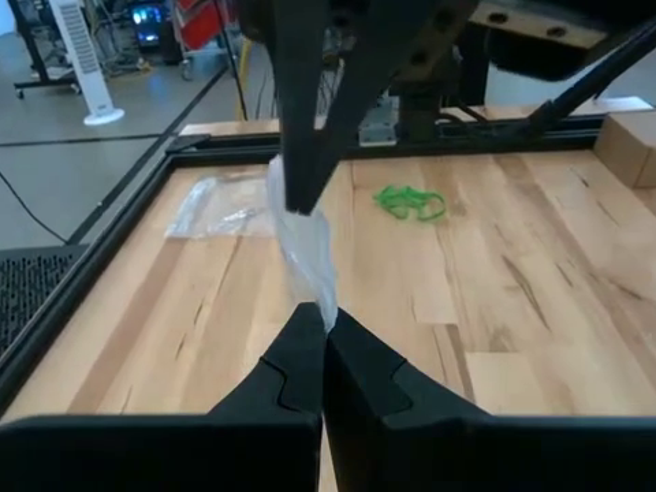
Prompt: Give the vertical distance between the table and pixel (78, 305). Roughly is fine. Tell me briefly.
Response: Relative to the table, the height of pixel (78, 305) is 0 cm.

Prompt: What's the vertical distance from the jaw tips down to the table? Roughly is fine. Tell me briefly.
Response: The tool tip's height over the table is 20 cm.

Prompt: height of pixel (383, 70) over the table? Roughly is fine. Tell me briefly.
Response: Relative to the table, the height of pixel (383, 70) is 25 cm.

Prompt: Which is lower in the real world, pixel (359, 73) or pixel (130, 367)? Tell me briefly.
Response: Of pixel (359, 73) and pixel (130, 367), pixel (130, 367) is lower.

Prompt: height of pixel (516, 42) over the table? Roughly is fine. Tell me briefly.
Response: Relative to the table, the height of pixel (516, 42) is 24 cm.

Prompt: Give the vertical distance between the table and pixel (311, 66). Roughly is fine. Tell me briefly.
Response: Measured up from the table, pixel (311, 66) is at 25 cm.

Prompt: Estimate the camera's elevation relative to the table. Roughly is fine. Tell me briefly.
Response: The lens's height over the table is 29 cm.

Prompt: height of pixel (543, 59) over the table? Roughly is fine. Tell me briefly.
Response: Relative to the table, the height of pixel (543, 59) is 23 cm.

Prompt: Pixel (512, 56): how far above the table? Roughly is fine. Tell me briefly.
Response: Pixel (512, 56) is 23 cm above the table.

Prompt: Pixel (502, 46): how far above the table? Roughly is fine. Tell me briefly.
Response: Relative to the table, the height of pixel (502, 46) is 24 cm.

